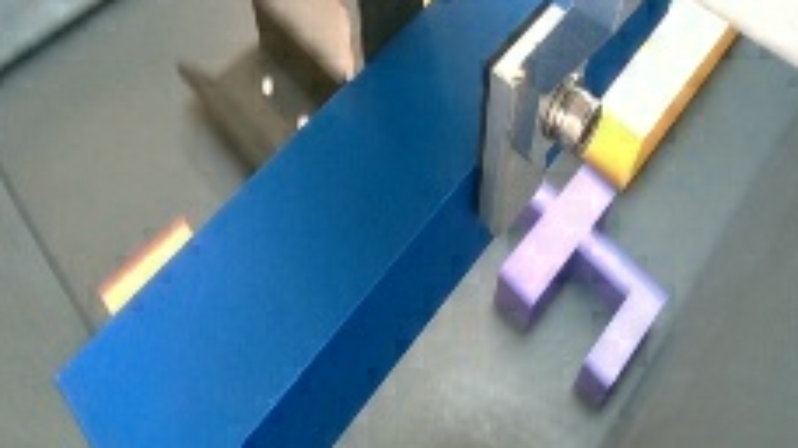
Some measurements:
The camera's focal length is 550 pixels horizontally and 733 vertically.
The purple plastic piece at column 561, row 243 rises 3.1 centimeters from the table.
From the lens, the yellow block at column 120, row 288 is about 37.4 centimeters away.
